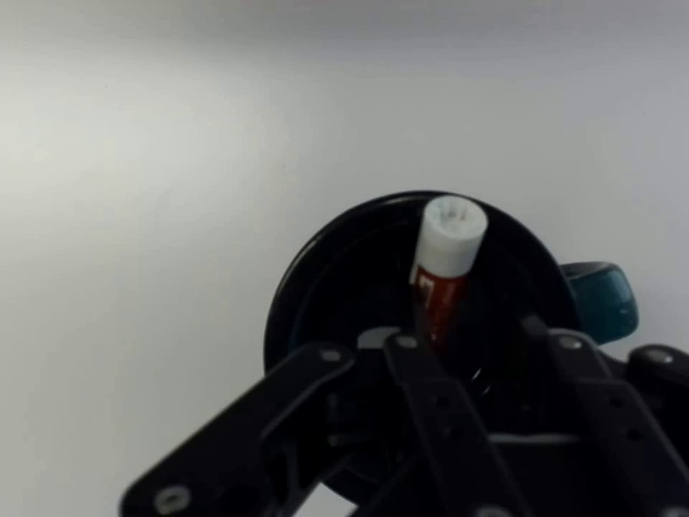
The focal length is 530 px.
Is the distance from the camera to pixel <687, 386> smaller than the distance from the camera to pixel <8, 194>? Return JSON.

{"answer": true}

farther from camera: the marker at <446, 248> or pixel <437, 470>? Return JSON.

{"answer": "marker at <446, 248>"}

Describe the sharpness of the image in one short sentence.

The image is somewhat soft and blurry.

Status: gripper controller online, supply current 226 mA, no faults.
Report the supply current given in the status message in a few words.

226 mA

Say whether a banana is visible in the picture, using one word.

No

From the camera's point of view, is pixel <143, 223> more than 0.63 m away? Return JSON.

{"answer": false}

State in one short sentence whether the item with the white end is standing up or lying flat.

It is standing up at a slight tilt.

